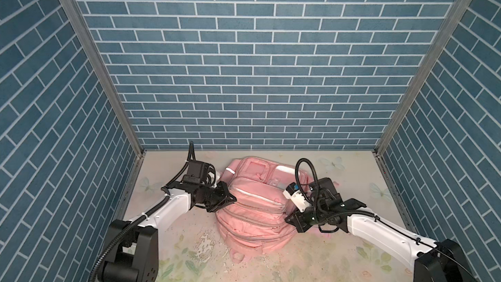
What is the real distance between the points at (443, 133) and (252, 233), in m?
0.740
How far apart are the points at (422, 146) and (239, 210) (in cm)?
74.7
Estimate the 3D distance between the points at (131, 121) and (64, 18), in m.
0.429
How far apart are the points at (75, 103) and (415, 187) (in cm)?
127.9
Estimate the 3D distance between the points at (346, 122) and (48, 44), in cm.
110.3
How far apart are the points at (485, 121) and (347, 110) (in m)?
0.469
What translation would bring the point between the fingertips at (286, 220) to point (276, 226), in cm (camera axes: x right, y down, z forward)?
-3.3, 2.2, 1.0
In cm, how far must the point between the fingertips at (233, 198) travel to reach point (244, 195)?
4.1
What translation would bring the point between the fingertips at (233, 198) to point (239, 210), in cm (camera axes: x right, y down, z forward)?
1.9, 3.9, -1.7
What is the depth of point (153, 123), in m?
1.149
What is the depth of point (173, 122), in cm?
113.8
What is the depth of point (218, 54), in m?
0.907
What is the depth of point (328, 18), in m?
0.822
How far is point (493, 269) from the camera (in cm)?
69.0
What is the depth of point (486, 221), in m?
0.712
